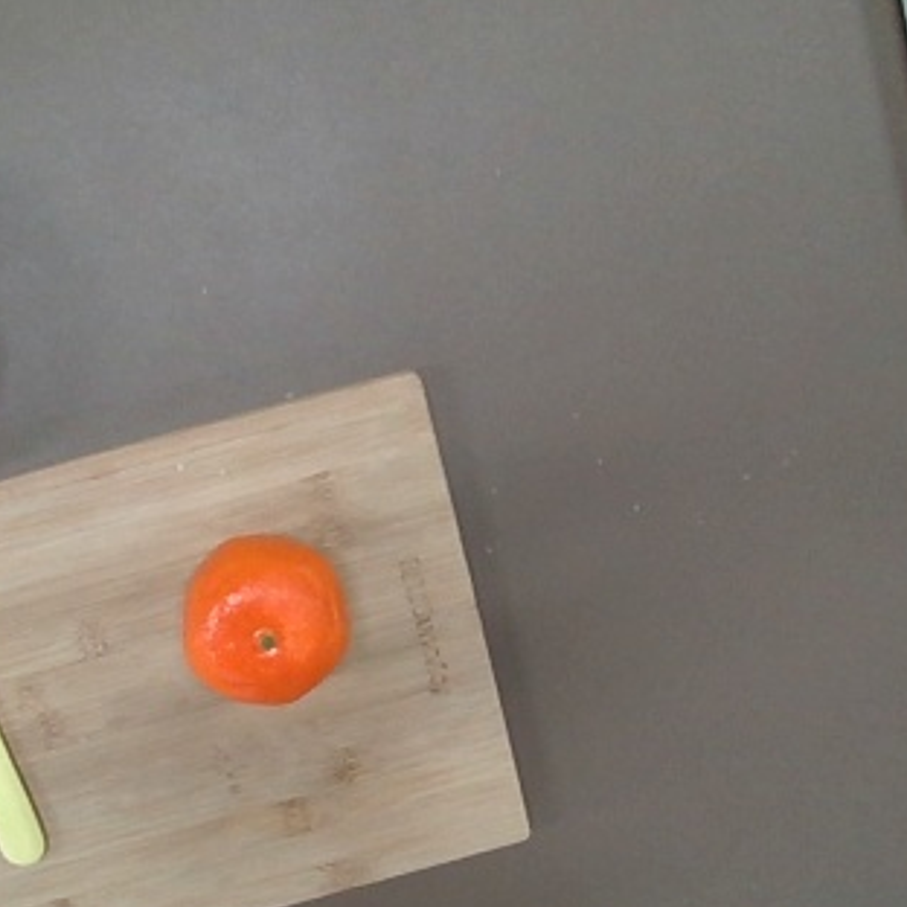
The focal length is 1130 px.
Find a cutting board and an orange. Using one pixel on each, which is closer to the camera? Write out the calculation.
Cutting board: pixel (202, 809), depth ≈ 54.4 cm
Orange: pixel (265, 600), depth ≈ 46.5 cm
Compare the depths: 46.5 < 54.4
Closer to the camera: orange
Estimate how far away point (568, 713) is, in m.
0.56
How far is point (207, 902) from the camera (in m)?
0.55
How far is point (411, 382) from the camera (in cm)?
51.2
